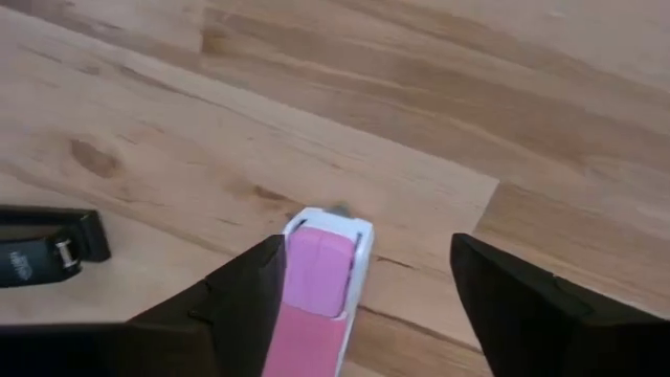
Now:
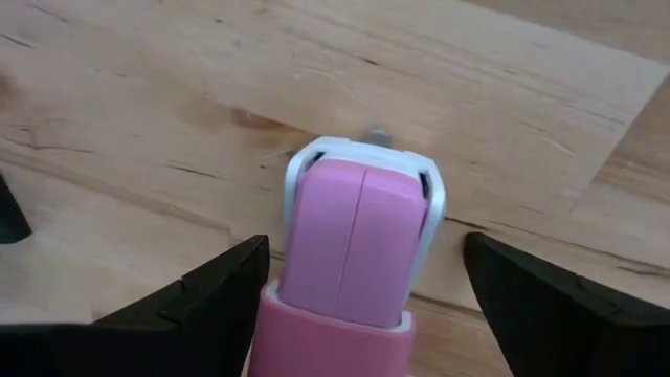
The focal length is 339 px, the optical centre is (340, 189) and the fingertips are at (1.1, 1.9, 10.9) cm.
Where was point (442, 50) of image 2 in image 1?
[376, 163]
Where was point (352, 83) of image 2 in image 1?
[326, 177]
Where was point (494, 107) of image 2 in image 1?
[408, 195]
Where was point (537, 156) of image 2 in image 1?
[436, 224]
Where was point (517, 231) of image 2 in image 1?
[428, 269]
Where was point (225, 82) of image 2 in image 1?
[252, 171]
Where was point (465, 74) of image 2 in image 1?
[390, 176]
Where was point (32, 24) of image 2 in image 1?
[139, 132]
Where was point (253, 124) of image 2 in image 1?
[268, 195]
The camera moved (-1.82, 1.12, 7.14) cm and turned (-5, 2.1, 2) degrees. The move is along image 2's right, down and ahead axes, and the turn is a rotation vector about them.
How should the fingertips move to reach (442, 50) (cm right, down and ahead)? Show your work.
Match in image 1: (376, 163)
Lens distortion: small
Without the rotation = (376, 163) rotated by (5, -2.1, -2) degrees = (362, 132)
Parallax in y = 132 − 50 = 82 px
Pixels from centre = 132 − 189 = -57 px
Depth = (focal length × move down − pixels from centre × move ahead) / parallax = (339 × 1.12 − (-57) × 7.14) / 82 = (379.68 − (-406.98)) / 82 = 786.66 / 82 = 9.6 cm
Right of the camera = (x − centre x) × depth / focal length = (442 − 340) × 9.6 / 339 = 2.9 cm
Down from the camera = (y − centre y) × depth / focal length = (50 − 189) × 9.6 / 339 = -3.9 cm
From the fingertips = (right, down, depth) − fingertips = (2.9, -3.9, 9.6) − (1.1, 1.9, 10.9) = (1.8, -5.8, -1.3) cm
Between the fingers? no
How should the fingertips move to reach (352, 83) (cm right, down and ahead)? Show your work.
Match in image 1: (326, 177)
Lens distortion: small
Without the rotation = (326, 177) rotated by (5, -2.1, -2) degrees = (312, 148)
Parallax in y = 148 − 83 = 65 px
Pixels from centre = 148 − 189 = -41 px
Depth = (focal length × move down − pixels from centre × move ahead) / parallax = (339 × 1.12 − (-41) × 7.14) / 65 = (379.68 − (-292.74)) / 65 = 672.42 / 65 = 10.3 cm
Right of the camera = (x − centre x) × depth / focal length = (352 − 340) × 10.3 / 339 = 0.4 cm
Down from the camera = (y − centre y) × depth / focal length = (83 − 189) × 10.3 / 339 = -3.2 cm
From the fingertips = (right, down, depth) − fingertips = (0.4, -3.2, 10.3) − (1.1, 1.9, 10.9) = (-0.7, -5.1, -0.6) cm
Between the fingers? no
